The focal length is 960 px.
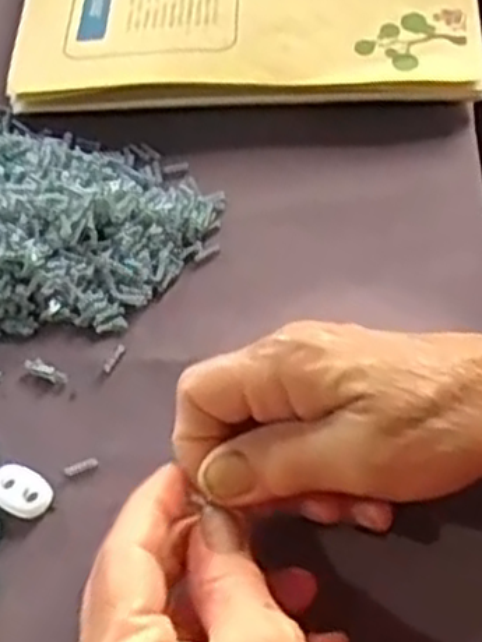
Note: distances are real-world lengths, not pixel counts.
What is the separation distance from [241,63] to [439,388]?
0.197 metres

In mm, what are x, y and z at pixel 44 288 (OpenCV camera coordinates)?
(-76, -13, 377)

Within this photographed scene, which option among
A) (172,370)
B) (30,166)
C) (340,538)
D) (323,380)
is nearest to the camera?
(323,380)

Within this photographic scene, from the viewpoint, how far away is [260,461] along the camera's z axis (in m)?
0.294

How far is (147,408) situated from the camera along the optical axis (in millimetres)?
356

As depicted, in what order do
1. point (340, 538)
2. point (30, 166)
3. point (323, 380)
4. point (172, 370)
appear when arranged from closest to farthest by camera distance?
point (323, 380)
point (340, 538)
point (172, 370)
point (30, 166)

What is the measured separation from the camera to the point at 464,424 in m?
0.275

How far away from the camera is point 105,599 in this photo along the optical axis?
0.853 ft

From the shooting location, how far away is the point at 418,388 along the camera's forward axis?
27.5 cm

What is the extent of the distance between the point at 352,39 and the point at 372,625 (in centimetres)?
24.6

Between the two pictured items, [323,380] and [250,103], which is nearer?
[323,380]

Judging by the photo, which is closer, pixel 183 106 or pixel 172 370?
pixel 172 370

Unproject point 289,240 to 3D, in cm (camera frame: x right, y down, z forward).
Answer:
(2.0, -3.3, 39.2)

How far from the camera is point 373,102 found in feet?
1.353

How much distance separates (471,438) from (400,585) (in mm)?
71

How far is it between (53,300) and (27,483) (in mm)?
72

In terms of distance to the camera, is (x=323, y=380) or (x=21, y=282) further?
(x=21, y=282)

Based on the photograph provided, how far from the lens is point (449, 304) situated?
371 mm

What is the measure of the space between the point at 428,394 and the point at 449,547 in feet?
0.247

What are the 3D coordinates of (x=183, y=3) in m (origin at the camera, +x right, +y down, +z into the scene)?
(-0.026, -0.145, 0.433)

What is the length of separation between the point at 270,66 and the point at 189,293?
0.109 metres

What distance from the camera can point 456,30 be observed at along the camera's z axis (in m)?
0.416

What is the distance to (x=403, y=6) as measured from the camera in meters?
0.425
